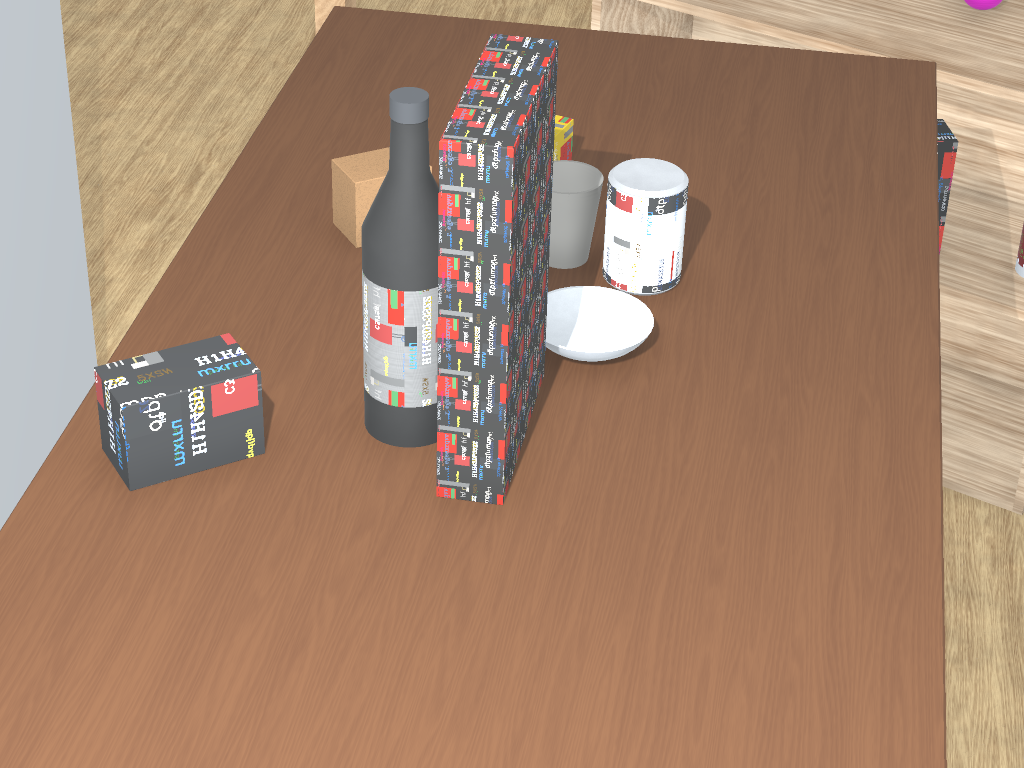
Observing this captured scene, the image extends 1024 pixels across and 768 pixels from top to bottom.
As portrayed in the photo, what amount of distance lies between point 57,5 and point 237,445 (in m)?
1.07

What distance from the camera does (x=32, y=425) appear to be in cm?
258.1

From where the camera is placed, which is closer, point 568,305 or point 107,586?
point 107,586

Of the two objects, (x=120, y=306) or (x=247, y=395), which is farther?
(x=120, y=306)

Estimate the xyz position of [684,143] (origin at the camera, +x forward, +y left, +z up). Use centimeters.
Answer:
(214.3, -18.5, 25.8)

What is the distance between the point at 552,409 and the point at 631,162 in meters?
0.28

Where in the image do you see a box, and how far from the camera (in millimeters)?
(180,410), 1580 millimeters

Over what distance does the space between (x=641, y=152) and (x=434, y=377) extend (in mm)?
586

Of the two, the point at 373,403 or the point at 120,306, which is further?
the point at 120,306

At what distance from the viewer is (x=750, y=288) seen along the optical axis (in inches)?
74.41

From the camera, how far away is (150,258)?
3.54 m

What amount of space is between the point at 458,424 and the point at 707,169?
2.108 feet

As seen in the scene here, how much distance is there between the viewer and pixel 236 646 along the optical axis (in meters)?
1.44

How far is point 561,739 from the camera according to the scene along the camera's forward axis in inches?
54.00

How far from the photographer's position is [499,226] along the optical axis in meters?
1.46

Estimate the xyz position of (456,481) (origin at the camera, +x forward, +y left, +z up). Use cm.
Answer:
(158.9, 4.4, -7.7)

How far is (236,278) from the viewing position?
1.88 meters

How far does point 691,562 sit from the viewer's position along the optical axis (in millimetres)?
1539
